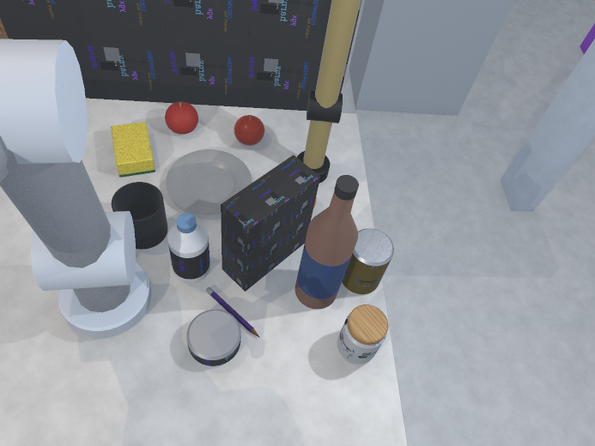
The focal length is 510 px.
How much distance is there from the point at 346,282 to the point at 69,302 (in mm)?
455

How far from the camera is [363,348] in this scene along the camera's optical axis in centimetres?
78.7

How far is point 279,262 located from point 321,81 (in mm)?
329

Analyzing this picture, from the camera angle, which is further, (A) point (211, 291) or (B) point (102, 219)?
(A) point (211, 291)

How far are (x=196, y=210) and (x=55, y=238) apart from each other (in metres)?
0.375

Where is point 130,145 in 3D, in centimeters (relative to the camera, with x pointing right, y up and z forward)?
(-32.6, 15.2, 101.1)

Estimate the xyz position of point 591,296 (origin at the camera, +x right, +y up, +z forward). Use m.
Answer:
(1.188, -0.297, 2.058)

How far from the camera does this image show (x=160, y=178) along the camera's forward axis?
40.23 inches

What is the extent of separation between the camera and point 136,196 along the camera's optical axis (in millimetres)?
930

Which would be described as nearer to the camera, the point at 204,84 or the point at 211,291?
the point at 211,291

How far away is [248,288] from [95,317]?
249mm

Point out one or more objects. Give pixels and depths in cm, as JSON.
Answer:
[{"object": "mug", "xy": [142, 207], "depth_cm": 96.0}, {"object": "bottle", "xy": [328, 248], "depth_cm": 74.1}, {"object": "jar", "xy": [362, 334], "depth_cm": 77.6}, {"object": "sponge", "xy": [132, 149], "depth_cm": 100.5}]

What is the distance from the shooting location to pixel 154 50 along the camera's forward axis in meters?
1.314

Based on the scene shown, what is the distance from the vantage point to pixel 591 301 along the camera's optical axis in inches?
80.48

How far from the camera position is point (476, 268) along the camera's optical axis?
2.074 m

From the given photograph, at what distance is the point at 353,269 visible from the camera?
0.869 metres

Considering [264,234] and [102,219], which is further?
[264,234]

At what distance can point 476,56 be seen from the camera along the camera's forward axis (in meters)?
2.293
